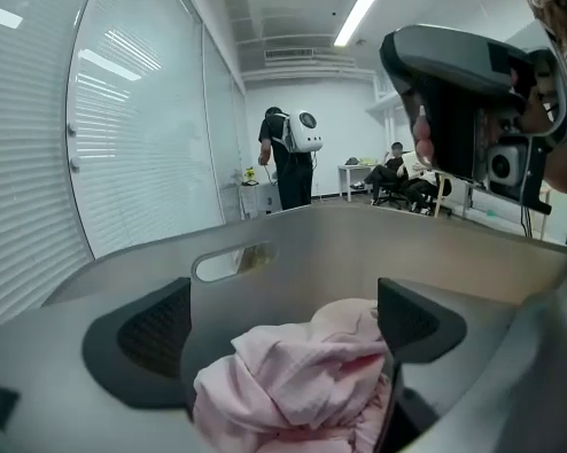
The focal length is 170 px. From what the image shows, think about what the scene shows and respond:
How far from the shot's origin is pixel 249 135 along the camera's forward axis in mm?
3330

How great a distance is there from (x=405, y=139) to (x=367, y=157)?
97.0 centimetres

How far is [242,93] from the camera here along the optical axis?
107.36 inches

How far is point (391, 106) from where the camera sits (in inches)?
112.68

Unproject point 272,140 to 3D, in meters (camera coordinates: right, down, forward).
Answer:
(-0.108, -0.811, 1.504)

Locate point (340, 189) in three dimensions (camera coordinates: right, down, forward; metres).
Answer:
(1.338, -0.847, 3.874)

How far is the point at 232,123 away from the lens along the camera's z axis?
196.4cm

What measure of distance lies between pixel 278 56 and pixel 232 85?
1.320 metres

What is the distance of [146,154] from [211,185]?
70.7 cm

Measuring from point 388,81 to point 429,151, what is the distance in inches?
180.19

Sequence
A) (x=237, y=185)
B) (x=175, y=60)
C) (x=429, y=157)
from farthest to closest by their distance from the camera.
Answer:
1. (x=237, y=185)
2. (x=175, y=60)
3. (x=429, y=157)

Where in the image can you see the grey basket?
[301,252]

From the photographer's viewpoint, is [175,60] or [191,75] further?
[191,75]

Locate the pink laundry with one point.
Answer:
(290,390)

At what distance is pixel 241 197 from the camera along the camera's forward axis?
2062 mm

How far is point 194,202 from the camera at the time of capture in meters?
0.999

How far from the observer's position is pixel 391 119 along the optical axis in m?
3.038

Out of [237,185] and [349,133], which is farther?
[349,133]

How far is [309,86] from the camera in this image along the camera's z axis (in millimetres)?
3059
